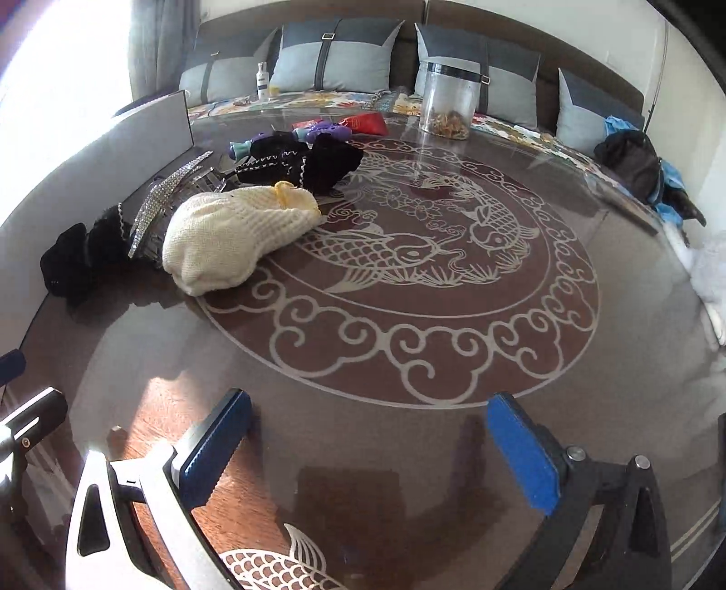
(1) Which is nearer to the camera, would you say: the point at (556, 169) or the point at (241, 437)?
Solution: point at (241, 437)
(2) Distance from the point at (443, 482) to the point at (410, 124), in centimetres? Leave out the unit.
Solution: 48.0
(3) Give me the range from the camera to the point at (343, 301). Use centimetres. Leave out the unit.
Solution: 15.1
(4) what's the gap in depth from the point at (433, 254) to the point at (410, 124)
Use centimetres. Leave out the unit.
Solution: 20.5
(5) quick check: the point at (399, 271) or the point at (443, 482) closer to cam?
Solution: point at (443, 482)
(6) Could you tell me how far apart the point at (343, 301) and the point at (433, 254) really are, in centimetres? Leave out the unit.
Solution: 7.1
(7) how far apart the point at (556, 169) and the point at (241, 437)
Use centimetres. Leave out the unit.
Solution: 54.4
